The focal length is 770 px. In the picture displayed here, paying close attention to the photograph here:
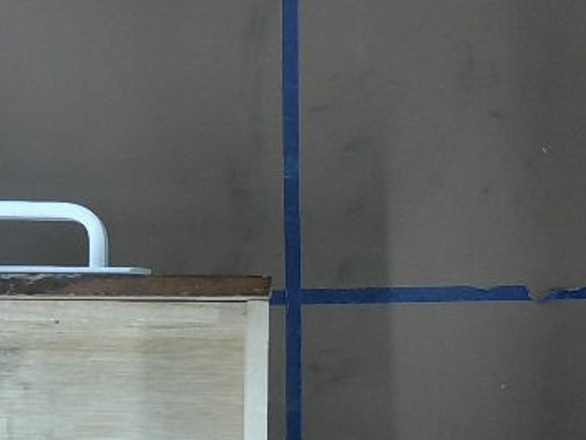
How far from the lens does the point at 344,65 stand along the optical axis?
0.502m

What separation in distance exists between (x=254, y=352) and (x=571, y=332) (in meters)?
0.266

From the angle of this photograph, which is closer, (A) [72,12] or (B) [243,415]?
(B) [243,415]

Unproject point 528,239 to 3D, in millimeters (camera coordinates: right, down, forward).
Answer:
(154, 14, 514)

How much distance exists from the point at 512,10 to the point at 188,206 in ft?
0.791

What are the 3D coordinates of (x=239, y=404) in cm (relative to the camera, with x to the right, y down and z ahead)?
(-2.7, 9.4, 38.7)

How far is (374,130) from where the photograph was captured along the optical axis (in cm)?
50.4

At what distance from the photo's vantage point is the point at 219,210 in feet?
1.629

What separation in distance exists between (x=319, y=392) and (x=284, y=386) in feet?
0.077

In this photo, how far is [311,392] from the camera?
503 mm

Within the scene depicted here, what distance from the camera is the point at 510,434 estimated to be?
515 millimetres

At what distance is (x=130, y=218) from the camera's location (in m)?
0.492

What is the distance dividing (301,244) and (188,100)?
11.7 centimetres

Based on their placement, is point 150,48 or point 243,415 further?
point 150,48

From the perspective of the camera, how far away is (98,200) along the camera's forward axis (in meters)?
0.490

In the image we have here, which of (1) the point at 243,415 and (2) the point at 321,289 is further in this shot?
(2) the point at 321,289

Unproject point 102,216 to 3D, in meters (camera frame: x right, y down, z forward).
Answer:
(-0.123, -0.002, 0.491)

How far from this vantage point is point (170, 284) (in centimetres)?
32.3

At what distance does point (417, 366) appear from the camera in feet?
1.669

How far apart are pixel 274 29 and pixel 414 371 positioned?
239mm

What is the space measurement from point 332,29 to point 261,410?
0.855 feet
